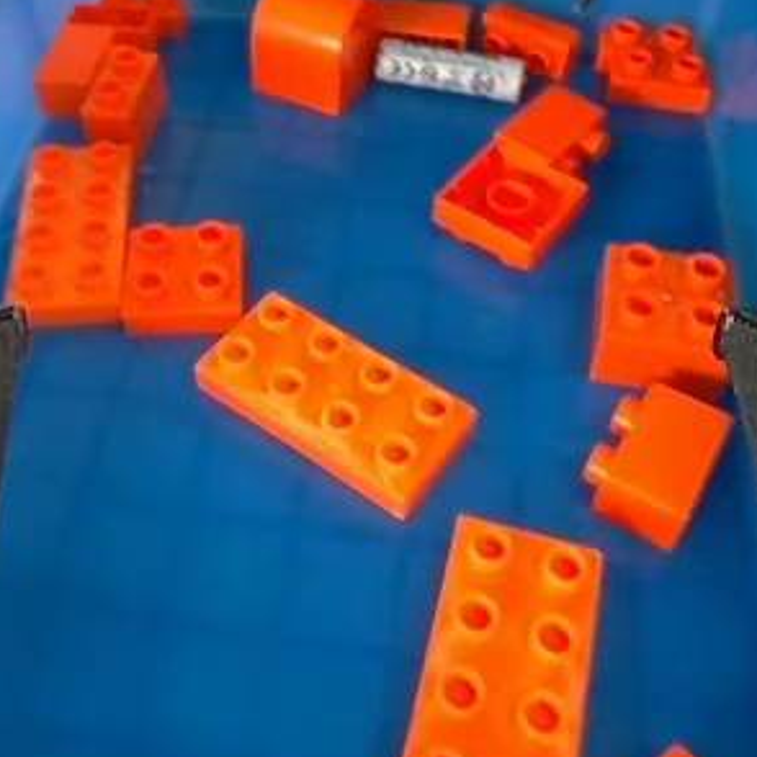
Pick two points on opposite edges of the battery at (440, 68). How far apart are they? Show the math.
Real size ≈ 4.4 cm
Edge pixels: (378, 58), (523, 83)
Size in the image = √((523 - 378)² + (83 - 58)²) = 147 px
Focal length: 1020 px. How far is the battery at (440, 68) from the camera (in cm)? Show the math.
Distance from the camera = focal length × real size / size in the image = 1020 × 4.4 / 147 = 30.5 cm
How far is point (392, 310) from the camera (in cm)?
25.6
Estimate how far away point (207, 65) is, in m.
0.327
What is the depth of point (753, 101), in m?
0.259
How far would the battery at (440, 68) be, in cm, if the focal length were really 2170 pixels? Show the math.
Distance from the camera = focal length × real size / size in the image = 2170 × 4.4 / 147 = 65.0 cm
